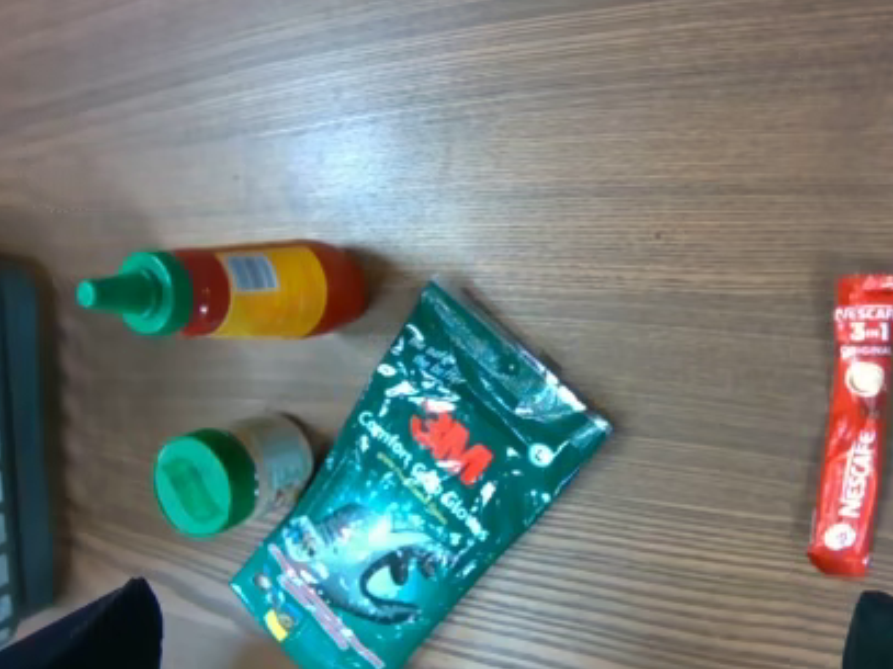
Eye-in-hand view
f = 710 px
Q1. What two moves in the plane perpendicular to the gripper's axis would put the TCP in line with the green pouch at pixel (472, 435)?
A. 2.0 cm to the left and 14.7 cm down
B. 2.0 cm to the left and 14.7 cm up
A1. A

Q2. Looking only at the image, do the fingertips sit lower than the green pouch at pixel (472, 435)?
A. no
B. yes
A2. B

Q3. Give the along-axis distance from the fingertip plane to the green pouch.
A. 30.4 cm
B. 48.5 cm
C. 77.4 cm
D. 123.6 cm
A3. A

